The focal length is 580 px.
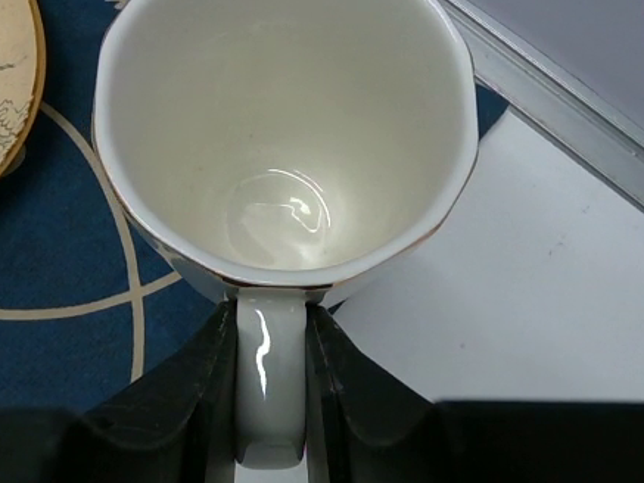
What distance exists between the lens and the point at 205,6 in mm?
137

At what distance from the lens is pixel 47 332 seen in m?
0.238

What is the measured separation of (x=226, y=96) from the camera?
0.162m

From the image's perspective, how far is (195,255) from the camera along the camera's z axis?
117 millimetres

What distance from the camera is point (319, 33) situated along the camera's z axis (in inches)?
5.96

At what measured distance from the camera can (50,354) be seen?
236 millimetres

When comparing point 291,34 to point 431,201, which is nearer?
point 431,201

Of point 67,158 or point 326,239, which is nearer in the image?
point 326,239

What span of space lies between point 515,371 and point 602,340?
0.045 meters

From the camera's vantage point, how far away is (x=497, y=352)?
0.267 metres

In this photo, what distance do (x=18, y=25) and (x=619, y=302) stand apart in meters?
0.309

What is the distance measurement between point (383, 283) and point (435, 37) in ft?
0.488

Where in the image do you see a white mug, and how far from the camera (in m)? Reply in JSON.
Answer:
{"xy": [283, 103], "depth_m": 0.172}

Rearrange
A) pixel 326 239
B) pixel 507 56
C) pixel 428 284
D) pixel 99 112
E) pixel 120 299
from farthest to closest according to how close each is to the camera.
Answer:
pixel 507 56 > pixel 428 284 > pixel 120 299 > pixel 326 239 > pixel 99 112

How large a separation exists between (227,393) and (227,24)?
0.093 metres

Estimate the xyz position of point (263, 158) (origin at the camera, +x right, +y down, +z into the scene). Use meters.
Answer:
(-0.019, -0.027, 0.186)

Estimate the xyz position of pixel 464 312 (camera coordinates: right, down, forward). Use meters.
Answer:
(0.064, 0.032, 0.270)

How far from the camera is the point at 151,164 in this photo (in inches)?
5.56
